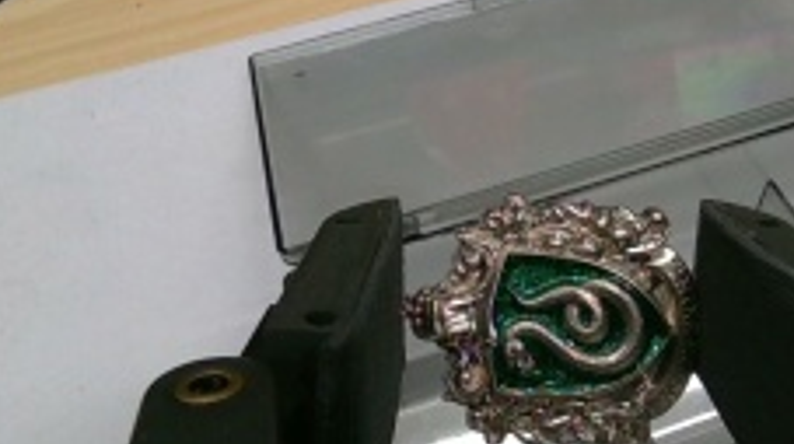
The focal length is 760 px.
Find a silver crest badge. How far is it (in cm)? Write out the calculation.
Pixel: (554, 316)
Edge pixels: (544, 442), (553, 208)
Span in the image = √((553 − 544)² + (442 − 208)²) = 234 px
Real span ≈ 2.8 cm
Depth = focal length × real span / span in the image = 760 × 2.8 / 234 = 9.1 cm
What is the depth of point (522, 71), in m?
0.249
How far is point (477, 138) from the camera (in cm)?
22.7
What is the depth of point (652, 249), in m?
0.092
